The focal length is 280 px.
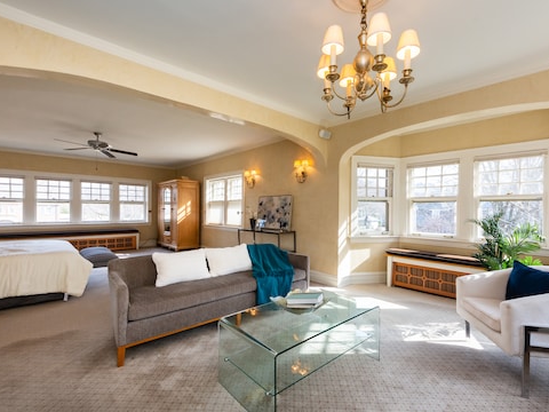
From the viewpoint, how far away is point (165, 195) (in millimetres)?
8251

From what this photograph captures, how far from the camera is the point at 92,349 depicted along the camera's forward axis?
2551 mm

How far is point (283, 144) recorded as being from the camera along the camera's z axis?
546cm

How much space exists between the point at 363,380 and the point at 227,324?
111 cm

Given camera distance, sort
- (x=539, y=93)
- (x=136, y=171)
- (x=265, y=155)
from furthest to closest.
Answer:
(x=136, y=171)
(x=265, y=155)
(x=539, y=93)

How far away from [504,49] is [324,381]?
3188mm

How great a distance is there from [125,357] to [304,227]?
130 inches

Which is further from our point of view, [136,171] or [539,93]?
[136,171]

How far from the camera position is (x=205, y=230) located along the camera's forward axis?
7722 millimetres

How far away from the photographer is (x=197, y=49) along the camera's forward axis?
2.55m

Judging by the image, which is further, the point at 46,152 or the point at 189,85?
the point at 46,152

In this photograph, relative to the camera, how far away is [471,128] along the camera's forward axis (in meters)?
4.07

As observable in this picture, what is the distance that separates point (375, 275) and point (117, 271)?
3.82m

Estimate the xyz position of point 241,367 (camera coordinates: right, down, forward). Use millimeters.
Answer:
(-231, 1175, 2045)

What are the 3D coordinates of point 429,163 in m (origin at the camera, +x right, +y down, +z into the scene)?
(2.54, -0.70, 4.50)

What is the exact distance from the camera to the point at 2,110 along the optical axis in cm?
418

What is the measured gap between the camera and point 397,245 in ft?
15.8

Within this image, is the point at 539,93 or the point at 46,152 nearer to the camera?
the point at 539,93

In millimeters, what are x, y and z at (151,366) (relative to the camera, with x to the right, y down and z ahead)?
(-976, 1285, 2275)

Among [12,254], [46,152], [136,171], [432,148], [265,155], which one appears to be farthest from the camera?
[136,171]

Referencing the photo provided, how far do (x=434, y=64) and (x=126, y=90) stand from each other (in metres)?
2.96

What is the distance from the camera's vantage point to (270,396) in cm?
189

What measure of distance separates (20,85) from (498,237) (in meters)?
5.92
